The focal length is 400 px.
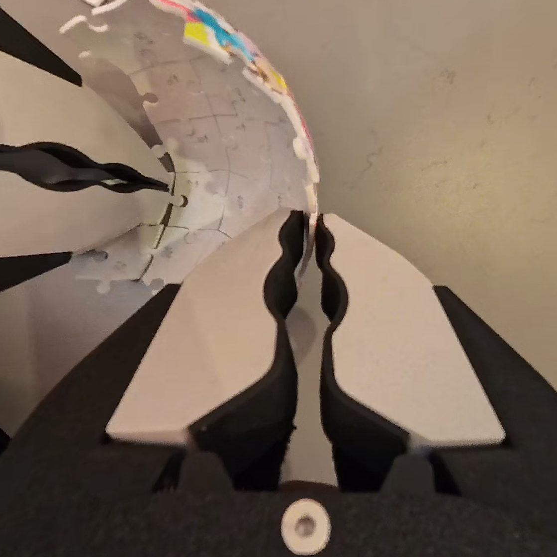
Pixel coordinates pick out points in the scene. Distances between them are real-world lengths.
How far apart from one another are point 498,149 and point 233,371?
176 millimetres

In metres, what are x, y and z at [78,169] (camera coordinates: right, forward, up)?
(-0.084, 0.175, 0.047)

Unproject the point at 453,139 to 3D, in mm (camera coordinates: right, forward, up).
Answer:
(85, 182, 67)

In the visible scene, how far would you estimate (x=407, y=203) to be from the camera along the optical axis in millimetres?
188

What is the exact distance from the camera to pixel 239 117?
5.95 inches

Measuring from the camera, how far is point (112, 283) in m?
0.197

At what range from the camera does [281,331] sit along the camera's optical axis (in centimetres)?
8.3

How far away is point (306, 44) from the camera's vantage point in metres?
0.179

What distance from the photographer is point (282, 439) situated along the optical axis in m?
0.208

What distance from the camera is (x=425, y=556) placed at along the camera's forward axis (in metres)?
0.048

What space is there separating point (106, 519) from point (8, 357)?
0.190 metres

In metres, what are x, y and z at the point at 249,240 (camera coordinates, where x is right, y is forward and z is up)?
(-0.007, 0.110, 0.011)

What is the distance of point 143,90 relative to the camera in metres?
0.159

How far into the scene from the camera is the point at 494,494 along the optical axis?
5.6 cm
